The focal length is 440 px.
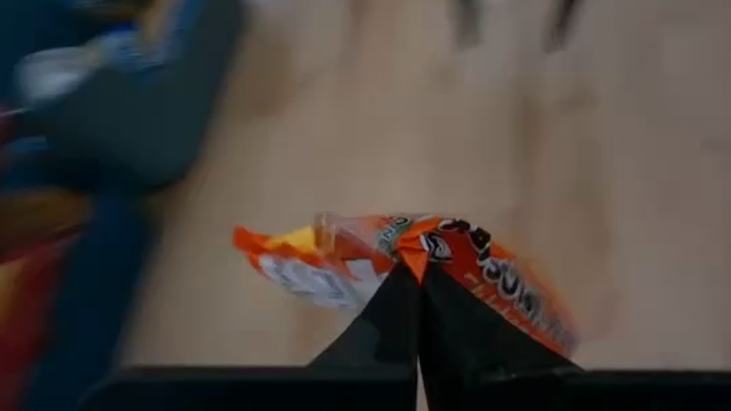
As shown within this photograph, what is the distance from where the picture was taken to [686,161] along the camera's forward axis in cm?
28.8

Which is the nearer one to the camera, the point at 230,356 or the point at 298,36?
the point at 230,356

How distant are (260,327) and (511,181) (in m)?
0.201

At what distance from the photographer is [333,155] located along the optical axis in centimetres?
35.4

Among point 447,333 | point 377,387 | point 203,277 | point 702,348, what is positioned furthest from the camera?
point 203,277

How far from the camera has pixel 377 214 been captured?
0.317 metres

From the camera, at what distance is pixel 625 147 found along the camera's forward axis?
0.996 ft

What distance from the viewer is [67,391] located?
0.260m

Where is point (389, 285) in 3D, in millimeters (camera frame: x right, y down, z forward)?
(5, 16, 88)

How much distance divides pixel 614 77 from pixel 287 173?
0.890 ft

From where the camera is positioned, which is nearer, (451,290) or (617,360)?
(451,290)

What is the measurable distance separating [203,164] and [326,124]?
4.33 inches

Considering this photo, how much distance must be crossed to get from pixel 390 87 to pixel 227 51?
16.6 centimetres

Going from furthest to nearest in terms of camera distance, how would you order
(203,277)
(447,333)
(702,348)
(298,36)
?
(298,36) > (203,277) > (702,348) > (447,333)

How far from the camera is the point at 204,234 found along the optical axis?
33.6 cm

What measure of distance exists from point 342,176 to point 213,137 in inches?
5.14

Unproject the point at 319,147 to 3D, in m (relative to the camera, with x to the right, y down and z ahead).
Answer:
(-0.037, -0.048, 0.361)

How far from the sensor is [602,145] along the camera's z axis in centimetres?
30.8

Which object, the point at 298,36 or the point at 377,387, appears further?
the point at 298,36

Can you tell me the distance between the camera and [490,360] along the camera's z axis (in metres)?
0.059

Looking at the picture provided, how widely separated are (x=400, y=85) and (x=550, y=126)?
0.131 m

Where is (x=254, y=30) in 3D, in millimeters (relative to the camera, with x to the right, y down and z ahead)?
(-117, -183, 460)

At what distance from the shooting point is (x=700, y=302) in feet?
0.801
